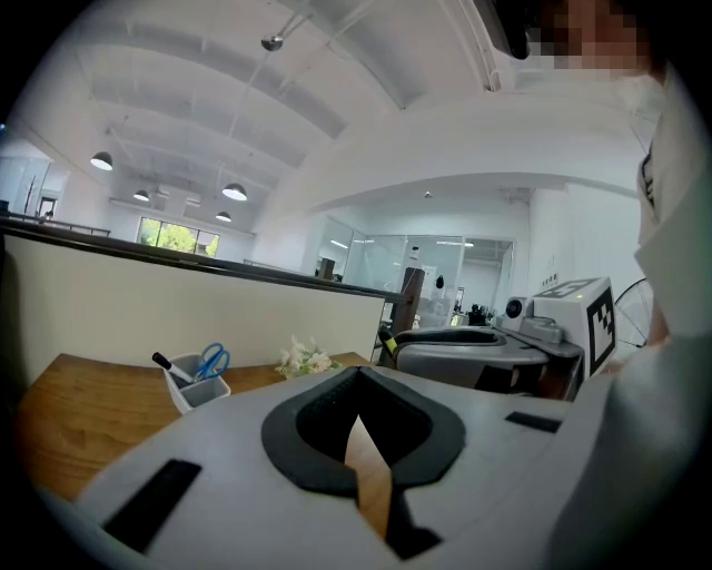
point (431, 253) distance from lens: 326 cm
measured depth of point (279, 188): 394 cm
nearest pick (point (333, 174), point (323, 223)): point (333, 174)
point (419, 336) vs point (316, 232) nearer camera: point (419, 336)
